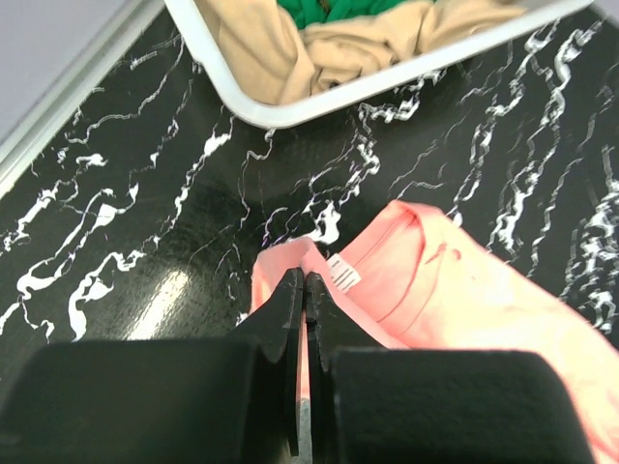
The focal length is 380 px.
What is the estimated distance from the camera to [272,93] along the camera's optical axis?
1.046 feet

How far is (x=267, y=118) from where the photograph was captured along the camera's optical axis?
239mm

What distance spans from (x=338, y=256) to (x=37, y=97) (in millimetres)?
291

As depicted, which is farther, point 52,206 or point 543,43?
point 543,43

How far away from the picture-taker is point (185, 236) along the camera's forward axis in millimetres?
320

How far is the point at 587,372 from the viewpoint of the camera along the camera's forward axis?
0.368 m

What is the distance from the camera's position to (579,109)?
1.383ft

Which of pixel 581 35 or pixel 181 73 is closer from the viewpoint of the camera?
pixel 181 73

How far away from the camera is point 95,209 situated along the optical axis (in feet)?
1.017

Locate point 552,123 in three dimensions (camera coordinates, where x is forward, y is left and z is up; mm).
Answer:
(411, -267, 124)

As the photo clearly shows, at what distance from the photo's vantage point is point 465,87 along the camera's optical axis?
0.397m

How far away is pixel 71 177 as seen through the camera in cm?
31.0

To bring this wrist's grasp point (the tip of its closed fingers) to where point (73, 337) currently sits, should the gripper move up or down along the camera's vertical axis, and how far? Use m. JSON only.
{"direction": "down", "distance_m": 0.061}

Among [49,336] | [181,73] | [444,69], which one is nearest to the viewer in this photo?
[49,336]

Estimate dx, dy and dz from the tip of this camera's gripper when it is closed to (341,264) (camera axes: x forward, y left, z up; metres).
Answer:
(0.187, -0.029, -0.006)

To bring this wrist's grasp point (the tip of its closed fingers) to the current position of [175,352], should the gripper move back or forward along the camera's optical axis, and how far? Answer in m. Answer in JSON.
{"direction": "back", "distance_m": 0.115}

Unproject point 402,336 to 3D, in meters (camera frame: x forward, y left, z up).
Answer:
(0.339, -0.083, -0.091)

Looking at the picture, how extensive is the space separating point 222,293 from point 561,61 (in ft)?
1.482

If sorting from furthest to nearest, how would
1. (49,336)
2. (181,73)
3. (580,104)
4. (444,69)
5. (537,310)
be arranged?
(580,104) > (444,69) > (537,310) > (181,73) > (49,336)

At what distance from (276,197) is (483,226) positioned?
20.8 centimetres

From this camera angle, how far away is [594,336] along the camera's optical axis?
368 mm

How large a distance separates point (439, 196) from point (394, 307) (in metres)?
0.120

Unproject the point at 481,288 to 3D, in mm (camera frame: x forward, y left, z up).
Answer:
(355, -161, -50)

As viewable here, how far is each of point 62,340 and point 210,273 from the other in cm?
12.3

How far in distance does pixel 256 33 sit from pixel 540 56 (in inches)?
13.15

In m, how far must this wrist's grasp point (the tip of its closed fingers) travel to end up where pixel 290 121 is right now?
0.132

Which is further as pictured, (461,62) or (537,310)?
(461,62)
